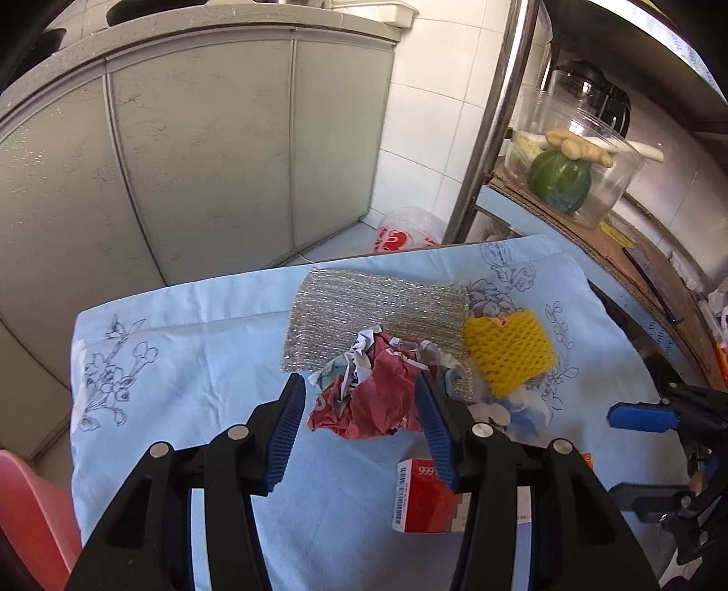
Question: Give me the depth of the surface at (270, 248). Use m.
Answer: 0.769

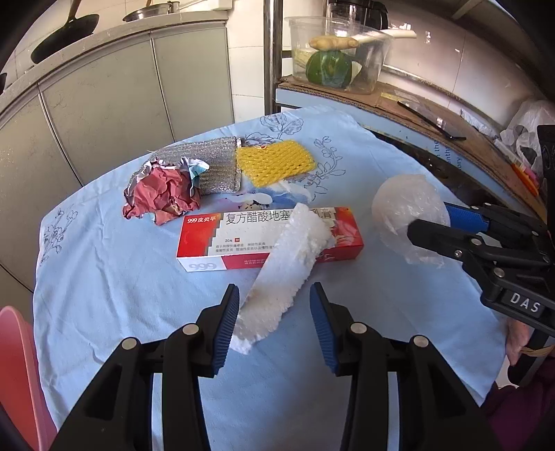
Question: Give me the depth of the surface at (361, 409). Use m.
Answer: 0.041

